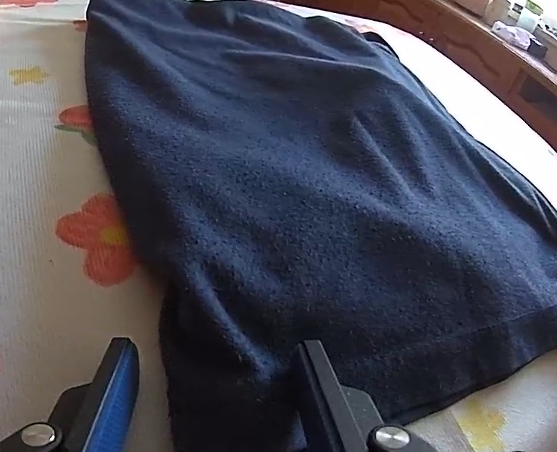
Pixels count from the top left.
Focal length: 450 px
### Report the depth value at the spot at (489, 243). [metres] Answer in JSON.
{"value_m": 0.190}

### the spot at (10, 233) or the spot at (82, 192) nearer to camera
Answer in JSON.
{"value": "spot at (10, 233)"}

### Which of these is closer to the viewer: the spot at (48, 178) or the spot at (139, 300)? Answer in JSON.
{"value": "spot at (139, 300)"}

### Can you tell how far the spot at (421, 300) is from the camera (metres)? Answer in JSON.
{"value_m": 0.155}

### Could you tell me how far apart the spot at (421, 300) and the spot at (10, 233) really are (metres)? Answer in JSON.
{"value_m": 0.149}

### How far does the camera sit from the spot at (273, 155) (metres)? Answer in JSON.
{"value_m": 0.183}

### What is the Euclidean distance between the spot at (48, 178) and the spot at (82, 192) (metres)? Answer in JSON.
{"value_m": 0.016}

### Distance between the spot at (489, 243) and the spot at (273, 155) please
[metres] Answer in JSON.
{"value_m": 0.105}

